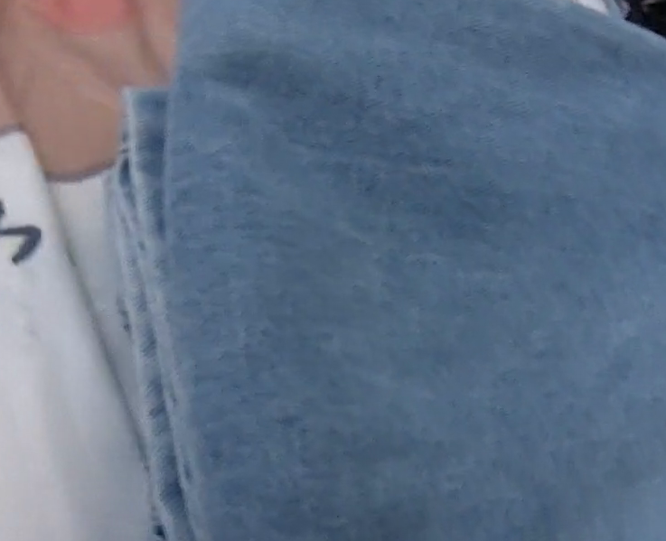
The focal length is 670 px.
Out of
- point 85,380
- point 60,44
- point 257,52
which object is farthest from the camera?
point 60,44

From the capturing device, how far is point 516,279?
140mm

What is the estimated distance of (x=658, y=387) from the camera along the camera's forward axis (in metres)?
0.153

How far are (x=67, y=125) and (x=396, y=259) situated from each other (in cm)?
11.2

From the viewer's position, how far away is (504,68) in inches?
5.93

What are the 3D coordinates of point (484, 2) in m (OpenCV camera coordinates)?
(0.036, -0.069, 0.155)

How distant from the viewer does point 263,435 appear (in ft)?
0.350

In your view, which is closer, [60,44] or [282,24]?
[282,24]

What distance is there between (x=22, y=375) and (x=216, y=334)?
0.067 meters

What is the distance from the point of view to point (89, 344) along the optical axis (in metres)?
0.160

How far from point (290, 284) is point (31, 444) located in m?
0.077

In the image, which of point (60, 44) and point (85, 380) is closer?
point (85, 380)

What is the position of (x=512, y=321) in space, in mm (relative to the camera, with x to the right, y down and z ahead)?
(38, 10, 137)

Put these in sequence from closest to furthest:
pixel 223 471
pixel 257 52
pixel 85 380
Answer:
pixel 223 471
pixel 257 52
pixel 85 380

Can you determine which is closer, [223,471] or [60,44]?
[223,471]

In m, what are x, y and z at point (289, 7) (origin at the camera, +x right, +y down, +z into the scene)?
(-0.010, -0.057, 0.136)

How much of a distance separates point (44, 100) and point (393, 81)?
10.6cm

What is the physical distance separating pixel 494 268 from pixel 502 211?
1.3 cm

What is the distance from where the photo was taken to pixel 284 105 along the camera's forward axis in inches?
5.12

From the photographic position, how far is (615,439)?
0.143 metres

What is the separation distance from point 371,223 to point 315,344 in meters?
0.029

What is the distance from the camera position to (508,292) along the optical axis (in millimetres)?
139

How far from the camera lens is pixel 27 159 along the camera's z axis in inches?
6.55
